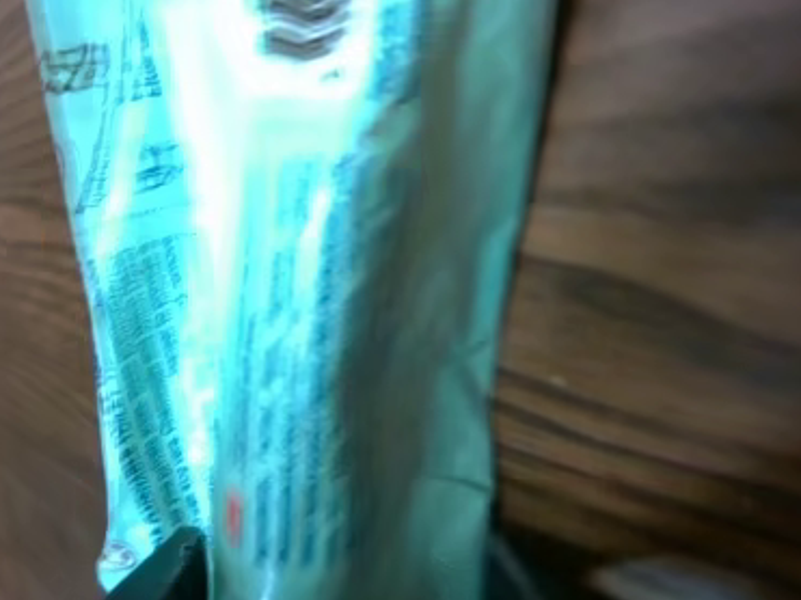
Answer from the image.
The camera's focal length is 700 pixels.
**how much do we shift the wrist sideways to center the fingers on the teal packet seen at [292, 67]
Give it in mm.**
5 mm to the left

